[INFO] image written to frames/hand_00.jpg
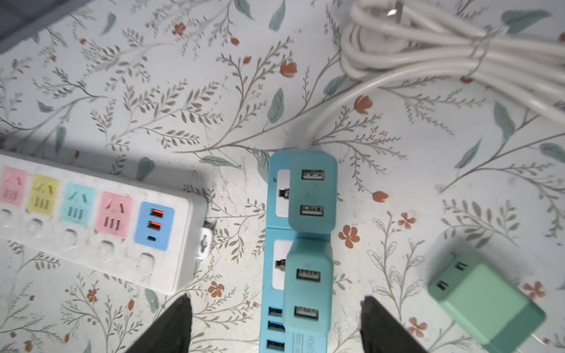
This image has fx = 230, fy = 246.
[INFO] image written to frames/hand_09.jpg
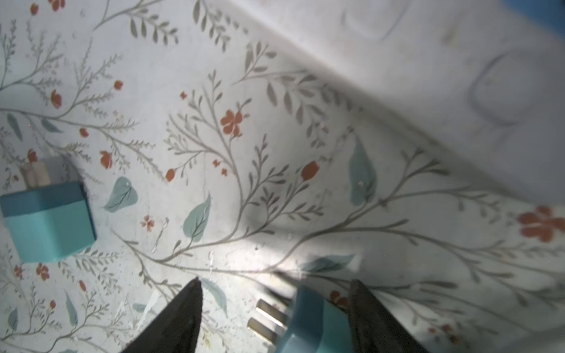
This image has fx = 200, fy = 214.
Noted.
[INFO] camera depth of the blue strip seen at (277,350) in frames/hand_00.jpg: 16.2 cm
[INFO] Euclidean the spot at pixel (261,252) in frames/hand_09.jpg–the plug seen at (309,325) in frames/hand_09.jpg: 4.1 cm
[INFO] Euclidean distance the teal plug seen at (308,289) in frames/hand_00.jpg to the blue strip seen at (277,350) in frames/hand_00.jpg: 7.9 cm
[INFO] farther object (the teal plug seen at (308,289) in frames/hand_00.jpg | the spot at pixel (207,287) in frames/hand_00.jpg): The spot at pixel (207,287) in frames/hand_00.jpg
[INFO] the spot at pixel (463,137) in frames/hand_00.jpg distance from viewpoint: 18.1 cm
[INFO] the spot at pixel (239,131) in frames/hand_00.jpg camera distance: 21.4 cm
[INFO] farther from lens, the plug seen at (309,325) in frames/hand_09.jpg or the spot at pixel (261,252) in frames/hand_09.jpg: The spot at pixel (261,252) in frames/hand_09.jpg
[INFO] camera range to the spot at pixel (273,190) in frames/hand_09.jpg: 10.9 cm
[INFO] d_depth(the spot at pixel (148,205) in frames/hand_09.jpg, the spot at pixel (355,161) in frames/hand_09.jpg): 3.4 cm
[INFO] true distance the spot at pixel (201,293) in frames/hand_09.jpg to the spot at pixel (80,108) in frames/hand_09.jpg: 14.2 cm
